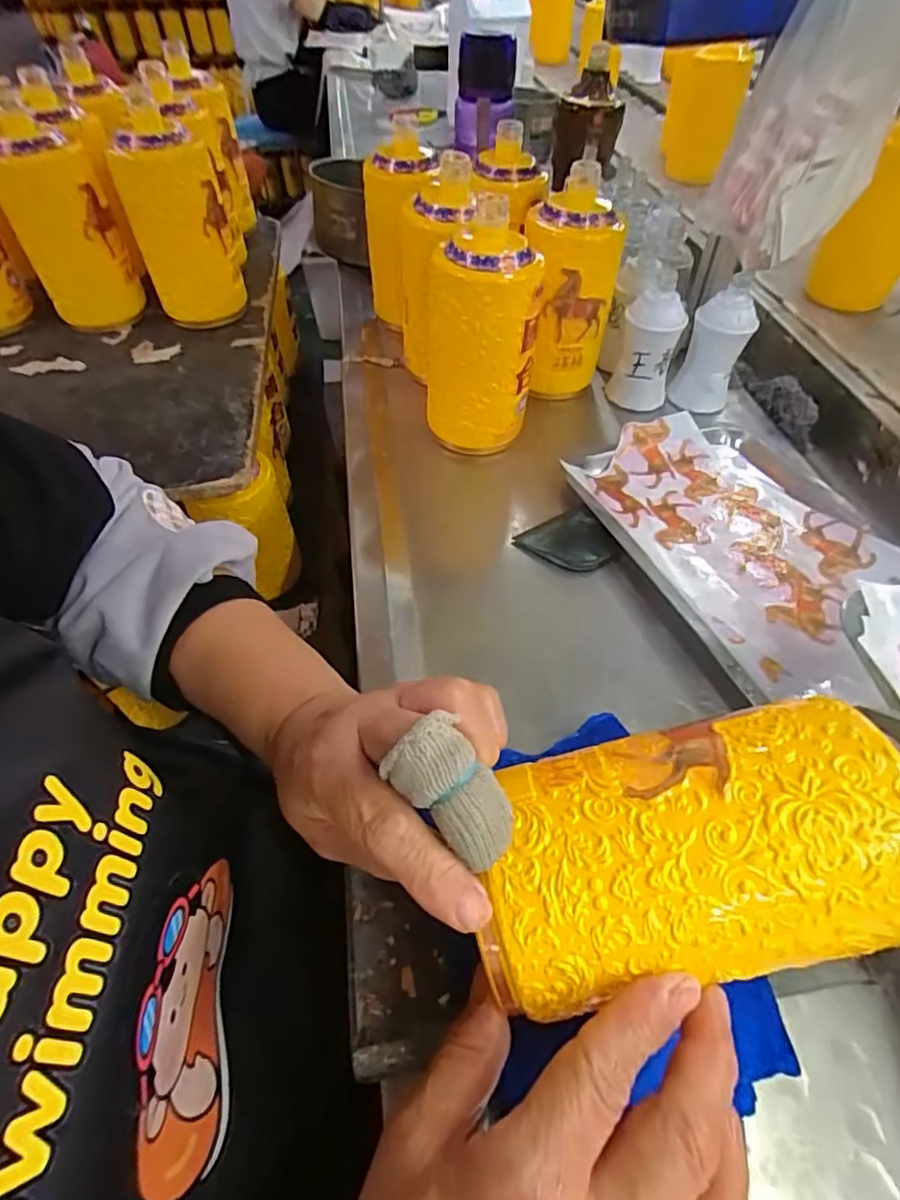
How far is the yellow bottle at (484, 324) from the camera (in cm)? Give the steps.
Endpoints: (496, 194), (464, 455)
Physical span ≈ 21.8 cm
Apparent span = sqrt((496 - 464)^2 + (455 - 194)^2) = 263 px
Focal length ≈ 580 px
Depth = focal length * physical span / apparent span = 580 * 21.8 / 263 = 48.1 cm
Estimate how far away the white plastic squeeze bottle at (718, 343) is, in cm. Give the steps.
Endpoints: (746, 273), (685, 411)
Physical span ≈ 14.5 cm
Apparent span = sqrt((746 - 685)^2 + (411 - 273)^2) = 151 px
Depth = focal length * physical span / apparent span = 580 * 14.5 / 151 = 55.7 cm
